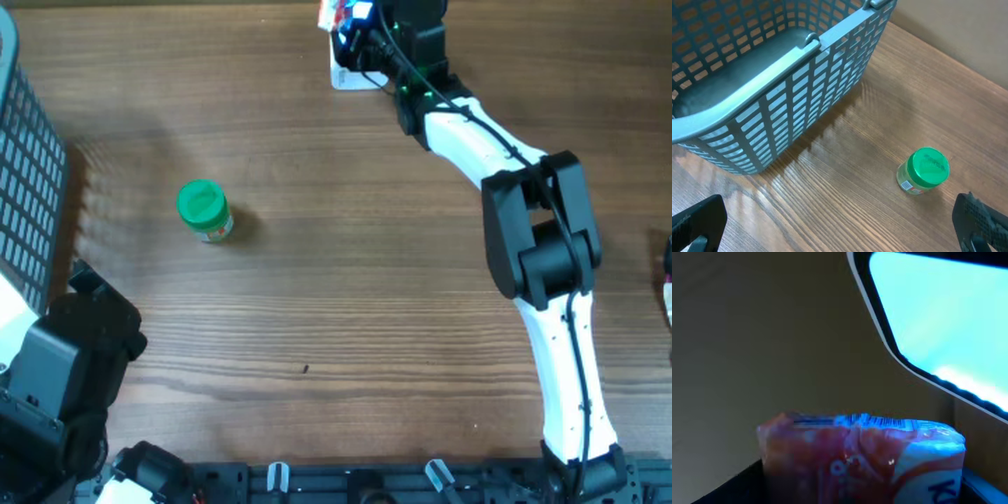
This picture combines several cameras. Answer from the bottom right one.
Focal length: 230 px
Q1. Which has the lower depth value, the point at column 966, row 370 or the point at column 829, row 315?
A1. The point at column 966, row 370

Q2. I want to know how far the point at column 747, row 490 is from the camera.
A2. Around 6.8 cm

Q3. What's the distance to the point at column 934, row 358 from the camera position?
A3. Around 9.3 cm

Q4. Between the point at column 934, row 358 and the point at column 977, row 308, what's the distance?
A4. Around 3.8 cm

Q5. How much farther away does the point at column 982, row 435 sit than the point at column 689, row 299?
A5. Around 22.9 cm

